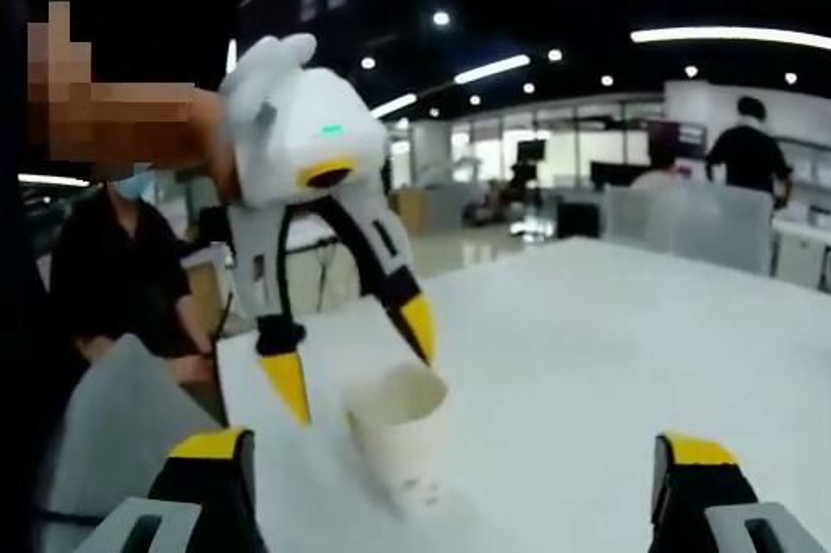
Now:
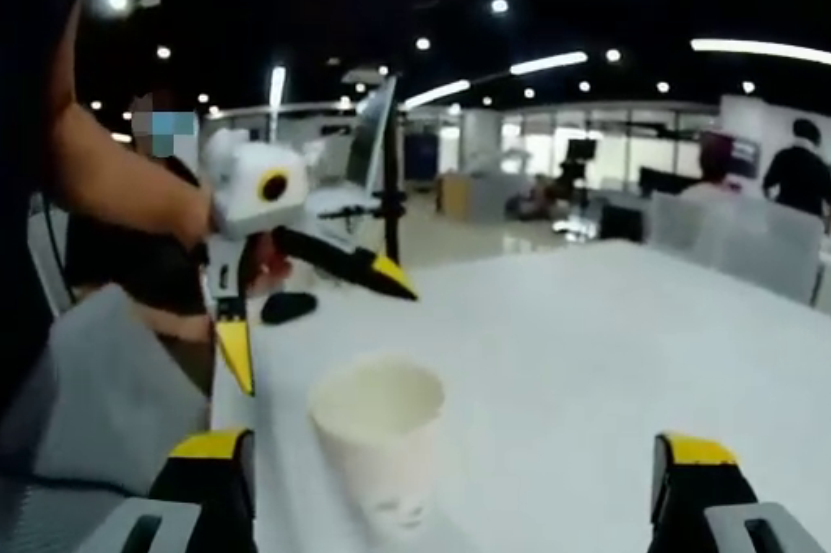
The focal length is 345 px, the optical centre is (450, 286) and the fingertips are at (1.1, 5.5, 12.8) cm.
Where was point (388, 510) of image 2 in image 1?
[412, 487]
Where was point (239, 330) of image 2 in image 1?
[287, 358]
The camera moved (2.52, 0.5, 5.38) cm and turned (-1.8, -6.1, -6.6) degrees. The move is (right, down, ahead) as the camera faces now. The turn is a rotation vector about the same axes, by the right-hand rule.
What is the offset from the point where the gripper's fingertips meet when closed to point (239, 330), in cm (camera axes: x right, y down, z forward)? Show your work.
Same point in image 1: (287, 358)
Lens distortion: too large to triangulate
Depth by eye: about 19.0 cm
Right of the camera: about -13.5 cm
Down from the camera: about 2.8 cm
Offset = (right, down, depth) - fingertips = (-13.5, 2.8, 19.0) - (1.1, 5.5, 12.8) = (-14.6, -2.7, 6.2) cm
Would closing now pinch that exact spot? no
